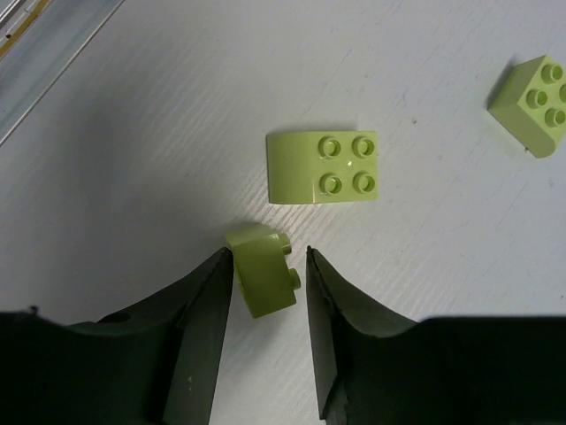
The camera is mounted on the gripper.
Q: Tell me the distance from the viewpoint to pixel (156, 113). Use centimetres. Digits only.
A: 15.0
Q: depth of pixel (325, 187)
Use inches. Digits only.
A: 5.9
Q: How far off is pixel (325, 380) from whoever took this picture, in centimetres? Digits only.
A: 8.3
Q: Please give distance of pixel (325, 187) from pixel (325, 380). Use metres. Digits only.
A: 0.085
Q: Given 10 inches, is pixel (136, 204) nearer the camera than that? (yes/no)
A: Yes
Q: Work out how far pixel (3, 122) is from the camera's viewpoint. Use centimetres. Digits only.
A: 13.7
